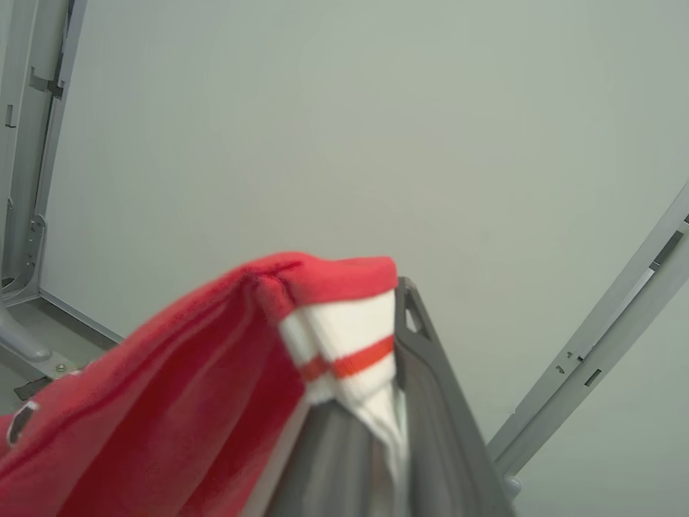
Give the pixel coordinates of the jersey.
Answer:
(155, 417)

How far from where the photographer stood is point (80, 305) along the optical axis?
0.757m

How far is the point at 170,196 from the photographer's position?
64.0 cm

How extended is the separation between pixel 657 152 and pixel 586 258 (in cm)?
17.0

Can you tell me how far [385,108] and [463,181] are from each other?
0.519 ft

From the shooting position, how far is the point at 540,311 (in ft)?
1.734

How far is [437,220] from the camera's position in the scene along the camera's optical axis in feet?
1.751

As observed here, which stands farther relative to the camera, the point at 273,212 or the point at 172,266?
the point at 172,266

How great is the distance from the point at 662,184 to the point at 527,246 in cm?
19.7

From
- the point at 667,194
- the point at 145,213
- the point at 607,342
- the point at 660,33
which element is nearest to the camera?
the point at 660,33

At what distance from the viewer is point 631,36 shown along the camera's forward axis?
0.399 meters

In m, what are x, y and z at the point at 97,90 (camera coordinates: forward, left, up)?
(0.621, 0.422, 0.287)

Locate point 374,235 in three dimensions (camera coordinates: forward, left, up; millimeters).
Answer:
(566, -49, 36)

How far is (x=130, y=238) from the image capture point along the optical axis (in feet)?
2.242

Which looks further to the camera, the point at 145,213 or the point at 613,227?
the point at 145,213

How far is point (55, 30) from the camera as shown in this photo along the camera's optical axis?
569 millimetres

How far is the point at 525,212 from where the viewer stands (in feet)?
1.632

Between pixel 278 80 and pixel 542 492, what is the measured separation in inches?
32.83
